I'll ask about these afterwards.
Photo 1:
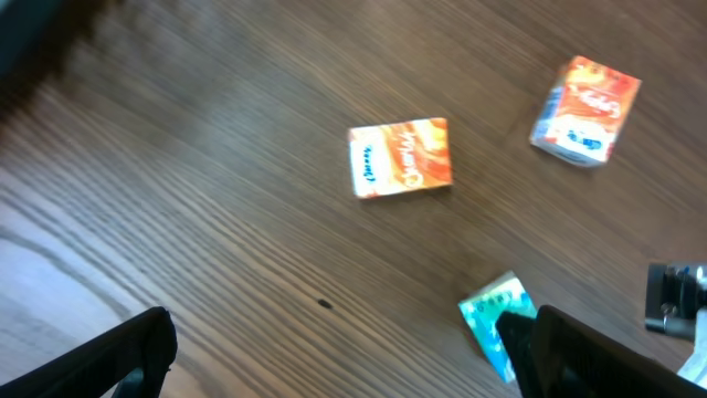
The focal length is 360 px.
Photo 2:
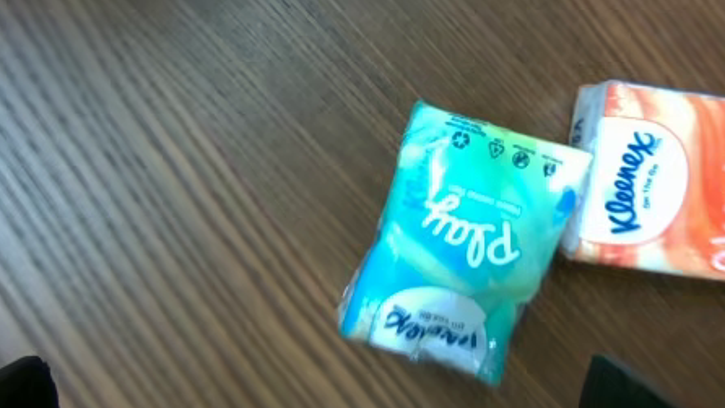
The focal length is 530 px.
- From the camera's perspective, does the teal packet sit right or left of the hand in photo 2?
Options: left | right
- right
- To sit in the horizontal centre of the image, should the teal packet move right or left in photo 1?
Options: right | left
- left
